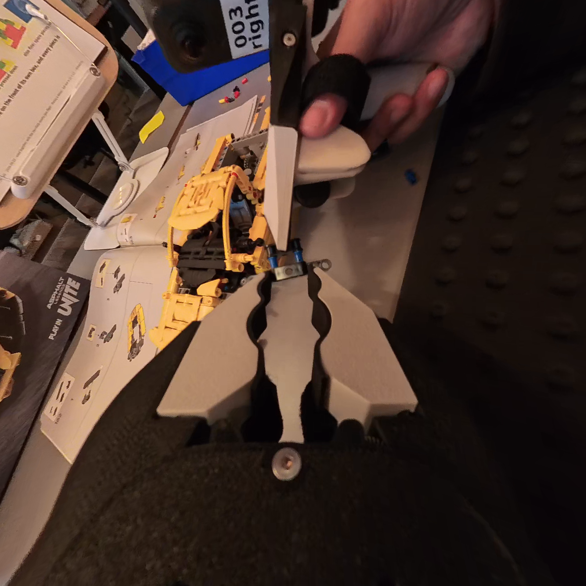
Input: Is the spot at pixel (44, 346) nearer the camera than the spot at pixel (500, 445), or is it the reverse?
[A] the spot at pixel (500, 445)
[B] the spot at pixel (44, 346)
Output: [A] the spot at pixel (500, 445)
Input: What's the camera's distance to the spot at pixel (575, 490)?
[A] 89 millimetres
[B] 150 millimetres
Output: [A] 89 millimetres
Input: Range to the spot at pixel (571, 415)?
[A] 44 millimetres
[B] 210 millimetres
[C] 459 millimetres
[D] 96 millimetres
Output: [D] 96 millimetres
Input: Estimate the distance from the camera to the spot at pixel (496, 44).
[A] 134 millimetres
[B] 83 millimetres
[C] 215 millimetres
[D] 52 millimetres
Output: [A] 134 millimetres
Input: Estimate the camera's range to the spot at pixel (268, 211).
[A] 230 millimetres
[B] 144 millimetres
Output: [B] 144 millimetres
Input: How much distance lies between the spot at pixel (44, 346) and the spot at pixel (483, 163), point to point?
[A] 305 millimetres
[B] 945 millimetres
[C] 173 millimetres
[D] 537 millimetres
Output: [D] 537 millimetres
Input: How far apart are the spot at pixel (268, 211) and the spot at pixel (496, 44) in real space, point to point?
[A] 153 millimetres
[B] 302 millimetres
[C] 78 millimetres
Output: [A] 153 millimetres
